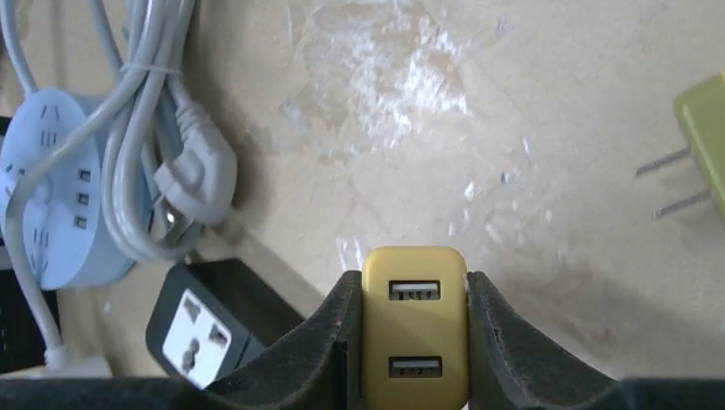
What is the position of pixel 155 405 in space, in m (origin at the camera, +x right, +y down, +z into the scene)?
(-0.013, 0.013, 0.035)

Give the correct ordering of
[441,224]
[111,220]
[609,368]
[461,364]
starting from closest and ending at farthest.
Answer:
[461,364] < [609,368] < [441,224] < [111,220]

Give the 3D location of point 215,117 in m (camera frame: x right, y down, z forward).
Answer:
(-0.071, -0.042, 0.273)

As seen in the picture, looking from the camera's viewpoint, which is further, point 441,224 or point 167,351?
point 167,351

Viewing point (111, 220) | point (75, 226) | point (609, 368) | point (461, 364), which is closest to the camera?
point (461, 364)

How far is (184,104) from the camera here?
0.254 metres

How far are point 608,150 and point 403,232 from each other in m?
0.081

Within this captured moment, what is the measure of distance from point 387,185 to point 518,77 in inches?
2.55

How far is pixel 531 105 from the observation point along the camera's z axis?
0.588ft

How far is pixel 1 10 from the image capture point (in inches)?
13.55

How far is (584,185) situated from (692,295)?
46 millimetres

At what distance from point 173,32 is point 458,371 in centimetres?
21.1

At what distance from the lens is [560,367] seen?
0.078 meters

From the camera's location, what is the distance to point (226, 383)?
7.7 cm

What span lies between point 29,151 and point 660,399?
13.91 inches

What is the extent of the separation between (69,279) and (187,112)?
11.5 centimetres

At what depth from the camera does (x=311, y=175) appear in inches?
9.30

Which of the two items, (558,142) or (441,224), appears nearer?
(558,142)

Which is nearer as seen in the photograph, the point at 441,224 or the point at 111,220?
the point at 441,224

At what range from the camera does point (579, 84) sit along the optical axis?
170mm

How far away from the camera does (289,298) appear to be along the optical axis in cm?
24.2

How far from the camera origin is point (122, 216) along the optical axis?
0.771 feet

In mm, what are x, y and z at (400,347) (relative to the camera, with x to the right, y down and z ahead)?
(9, 33, 122)
